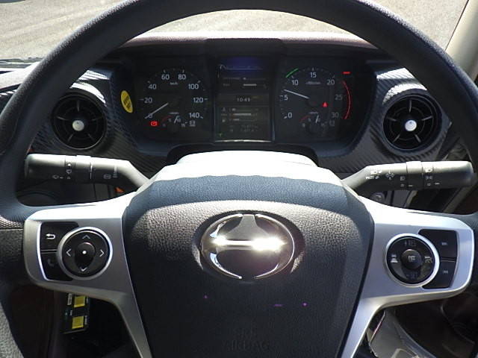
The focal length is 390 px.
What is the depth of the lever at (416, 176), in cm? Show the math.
Edges: (345, 184), (473, 170)
True span ≈ 12.5 cm
Span in pixels = √((473 − 345)² + (184 − 170)²) = 129 px
Depth = focal length × true span ÷ span in pixels = 390 × 12.5 ÷ 129 = 37.8 cm
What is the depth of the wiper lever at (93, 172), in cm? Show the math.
Edges: (24, 162), (148, 179)
True span ≈ 12.1 cm
Span in pixels = √((148 − 24)² + (179 − 162)²) = 125 px
Depth = focal length × true span ÷ span in pixels = 390 × 12.1 ÷ 125 = 37.8 cm
